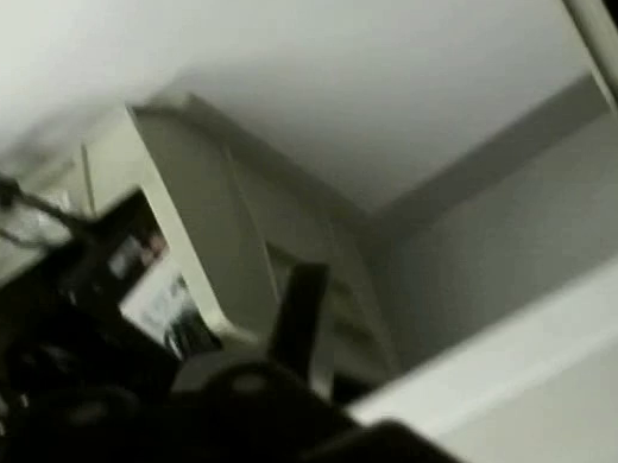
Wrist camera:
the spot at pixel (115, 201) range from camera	497 millimetres
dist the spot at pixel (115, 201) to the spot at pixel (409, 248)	306 millimetres
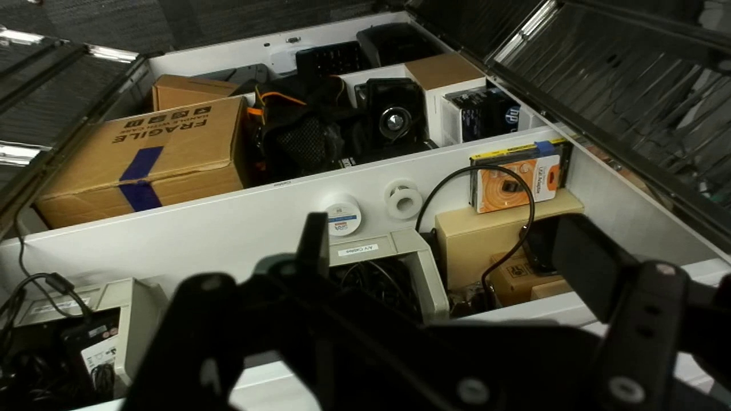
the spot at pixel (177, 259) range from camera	655 millimetres
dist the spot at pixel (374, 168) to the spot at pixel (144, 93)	913 millimetres
